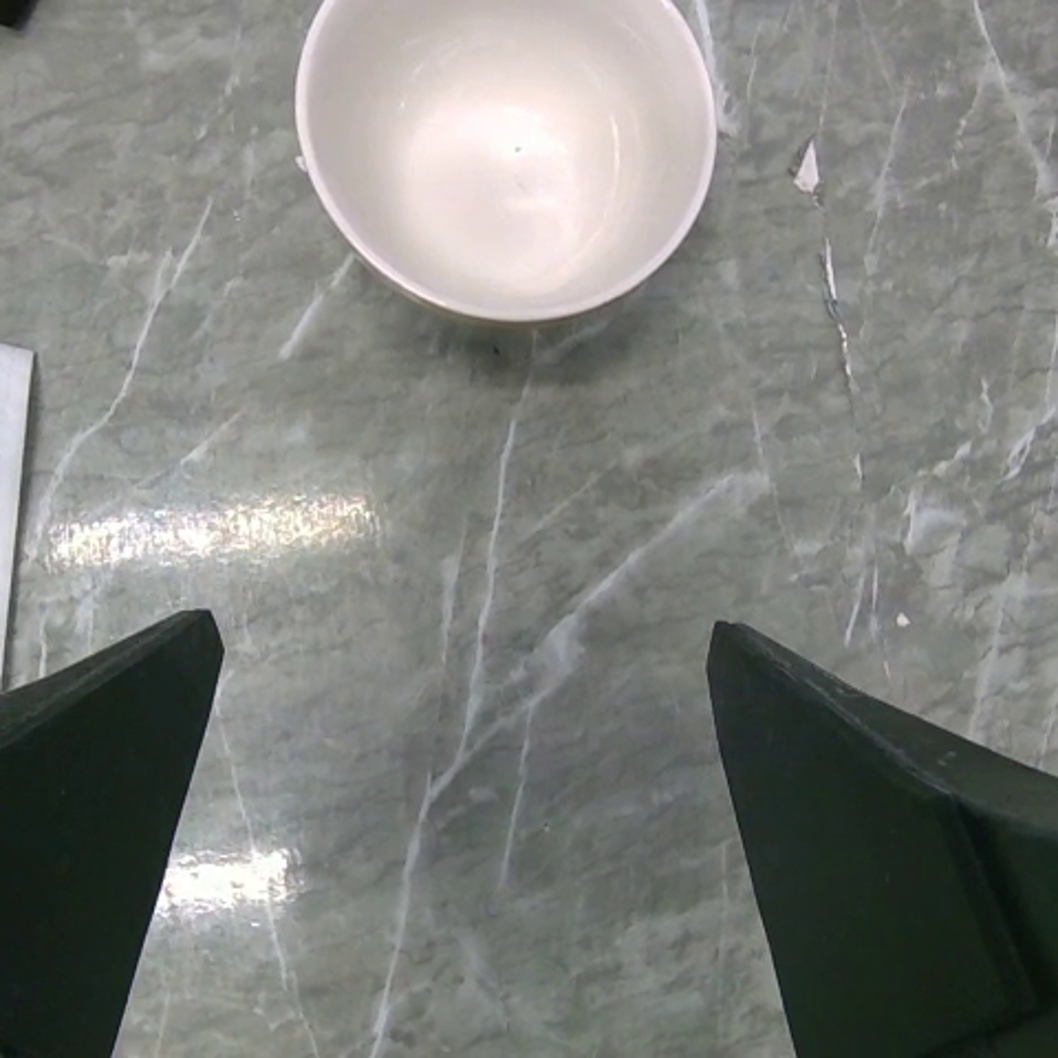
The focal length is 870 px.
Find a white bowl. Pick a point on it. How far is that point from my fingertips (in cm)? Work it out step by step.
Where the fingertips would meet: at (460, 637), depth ≈ 14.9 cm
White bowl: at (510, 153), depth ≈ 28.7 cm
Ahead = object depth − fingertip depth = 28.7 − 14.9 = 13.8 cm
Right of the fingertips ≈ 1.1 cm
Down from the fingertips ≈ -14.5 cm
Distance = √(ahead² + right² + down²) = √(13.8² + 1.1² + (-14.5)²) = 20.0 cm
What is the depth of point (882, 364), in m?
0.306
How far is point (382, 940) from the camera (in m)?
0.271
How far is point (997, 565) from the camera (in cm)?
30.6
